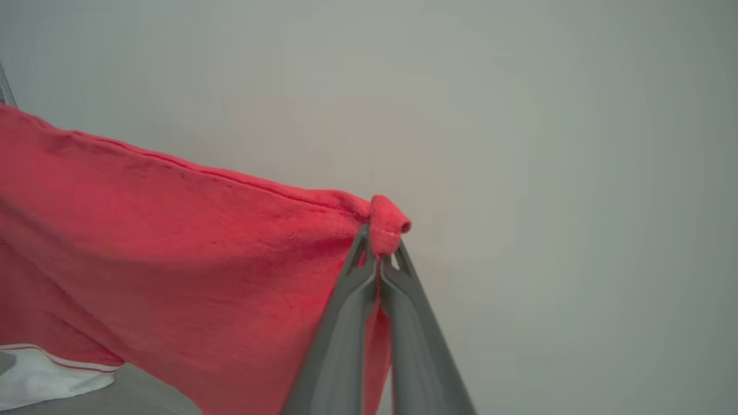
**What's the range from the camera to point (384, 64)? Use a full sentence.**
The camera sees point (384, 64) at a depth of 31.7 cm.

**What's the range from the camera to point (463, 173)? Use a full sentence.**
The camera sees point (463, 173) at a depth of 32.3 cm.

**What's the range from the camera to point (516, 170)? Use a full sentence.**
The camera sees point (516, 170) at a depth of 30.4 cm.

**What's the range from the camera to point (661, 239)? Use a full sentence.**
The camera sees point (661, 239) at a depth of 27.4 cm.

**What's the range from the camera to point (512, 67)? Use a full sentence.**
The camera sees point (512, 67) at a depth of 28.4 cm.

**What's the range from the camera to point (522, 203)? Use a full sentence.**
The camera sees point (522, 203) at a depth of 30.8 cm.

